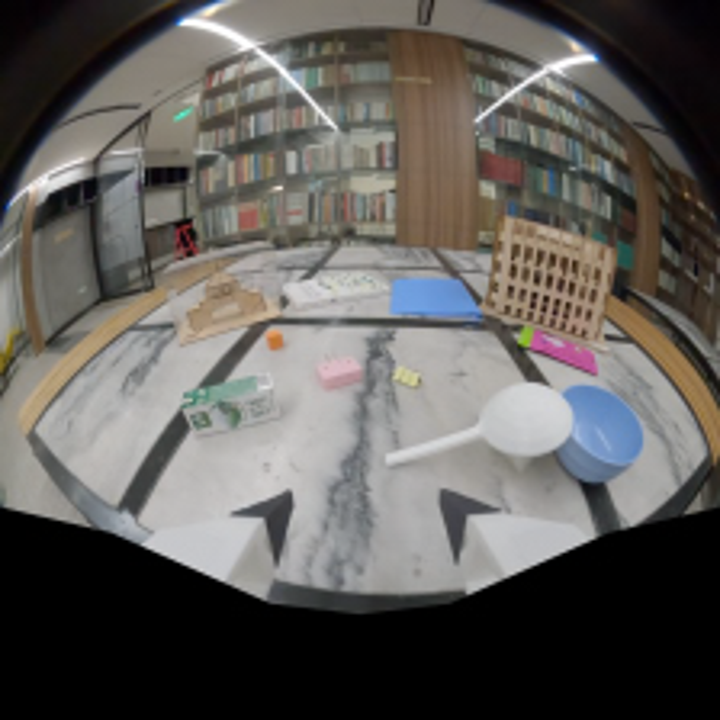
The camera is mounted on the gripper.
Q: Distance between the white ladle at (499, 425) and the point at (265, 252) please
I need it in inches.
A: They're about 23.3 in apart.
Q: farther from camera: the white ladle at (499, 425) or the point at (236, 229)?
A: the point at (236, 229)
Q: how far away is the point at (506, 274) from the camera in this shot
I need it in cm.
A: 59.2 cm or so.
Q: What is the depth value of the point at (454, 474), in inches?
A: The depth is 11.0 in.
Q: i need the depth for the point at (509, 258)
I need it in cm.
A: Around 57.0 cm.
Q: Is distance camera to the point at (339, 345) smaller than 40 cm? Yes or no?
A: no
